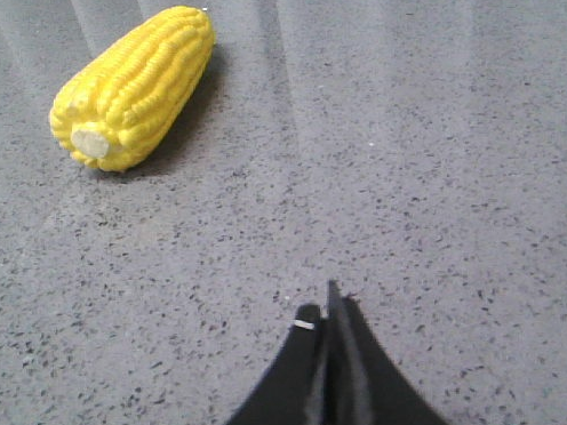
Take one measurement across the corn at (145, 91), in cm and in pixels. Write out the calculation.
Real span ~ 5.2 cm
Edge pixels: (105, 51), (174, 120)
Apparent span = sqrt((174 - 105)**2 + (120 - 51)**2) = 98 px
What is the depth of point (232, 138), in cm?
30.0
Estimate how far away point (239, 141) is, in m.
0.30
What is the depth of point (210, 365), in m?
0.18
